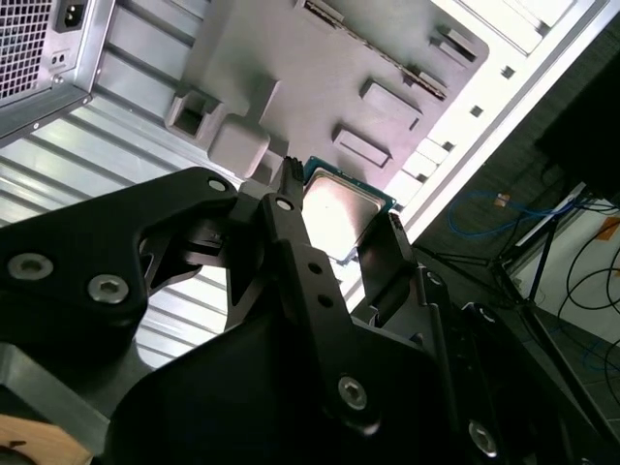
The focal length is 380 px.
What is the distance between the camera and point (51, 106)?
294 mm

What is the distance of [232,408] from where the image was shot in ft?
0.197

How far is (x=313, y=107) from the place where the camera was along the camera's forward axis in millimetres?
345

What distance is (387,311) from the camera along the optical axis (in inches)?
4.96

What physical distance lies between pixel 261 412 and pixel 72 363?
0.103 ft

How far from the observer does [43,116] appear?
0.282 m

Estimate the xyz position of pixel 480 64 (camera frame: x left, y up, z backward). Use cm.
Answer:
(-14.4, 14.0, -32.1)

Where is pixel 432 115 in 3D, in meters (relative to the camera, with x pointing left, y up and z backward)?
(-0.112, 0.104, -0.348)

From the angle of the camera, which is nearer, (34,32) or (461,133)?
(34,32)

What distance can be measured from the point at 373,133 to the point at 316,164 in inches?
9.29

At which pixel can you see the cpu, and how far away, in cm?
[339, 208], 14.6 cm

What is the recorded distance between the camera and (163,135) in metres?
0.369

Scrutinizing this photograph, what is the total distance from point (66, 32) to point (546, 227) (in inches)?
49.96

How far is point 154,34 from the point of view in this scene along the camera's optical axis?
0.321 m

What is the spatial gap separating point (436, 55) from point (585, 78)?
3.675 feet

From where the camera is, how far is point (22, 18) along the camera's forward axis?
0.234m

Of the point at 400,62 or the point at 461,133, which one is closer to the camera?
the point at 400,62
